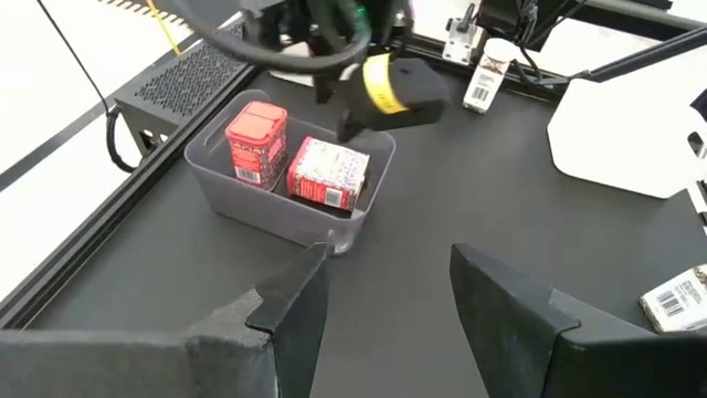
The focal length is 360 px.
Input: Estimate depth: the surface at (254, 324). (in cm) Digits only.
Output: 6
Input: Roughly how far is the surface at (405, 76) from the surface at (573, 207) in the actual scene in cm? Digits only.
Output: 39
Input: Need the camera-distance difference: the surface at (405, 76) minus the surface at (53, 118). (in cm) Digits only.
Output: -138
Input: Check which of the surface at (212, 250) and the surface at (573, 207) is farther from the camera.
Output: surface at (573, 207)
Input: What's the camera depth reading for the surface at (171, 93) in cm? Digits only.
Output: 95
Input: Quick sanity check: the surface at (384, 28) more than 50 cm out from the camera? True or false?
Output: false
